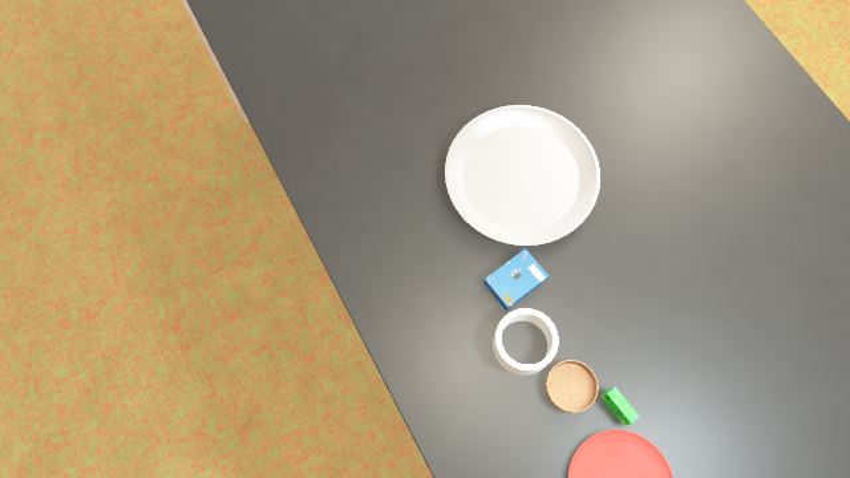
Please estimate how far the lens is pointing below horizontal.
70°

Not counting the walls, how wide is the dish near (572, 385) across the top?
7.3 cm

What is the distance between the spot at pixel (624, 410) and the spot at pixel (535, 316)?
18.2 cm

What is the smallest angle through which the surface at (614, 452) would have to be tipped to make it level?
0°

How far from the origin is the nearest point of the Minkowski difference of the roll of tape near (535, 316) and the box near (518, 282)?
1.2 cm

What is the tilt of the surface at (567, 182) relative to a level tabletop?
0°

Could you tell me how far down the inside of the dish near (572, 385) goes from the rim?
1.7 cm

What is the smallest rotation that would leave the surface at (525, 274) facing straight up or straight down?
0°

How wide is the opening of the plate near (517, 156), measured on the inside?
24.6 cm

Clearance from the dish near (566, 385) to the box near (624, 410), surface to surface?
0.9 cm

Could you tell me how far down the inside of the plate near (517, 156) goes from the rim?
1.8 cm

